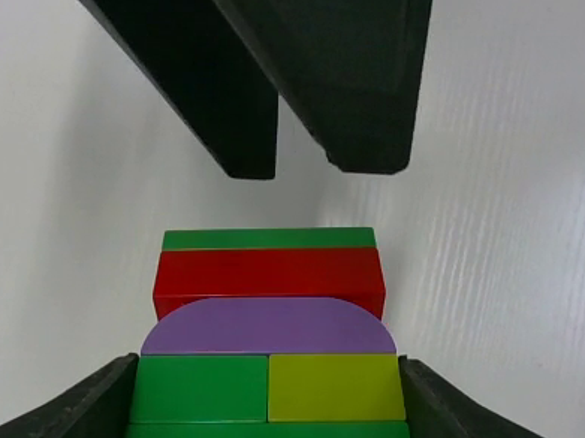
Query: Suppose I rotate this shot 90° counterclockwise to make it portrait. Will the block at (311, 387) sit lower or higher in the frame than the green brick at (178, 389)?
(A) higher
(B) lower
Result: A
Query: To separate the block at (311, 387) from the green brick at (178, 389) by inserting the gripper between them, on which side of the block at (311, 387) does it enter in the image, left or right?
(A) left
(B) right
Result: A
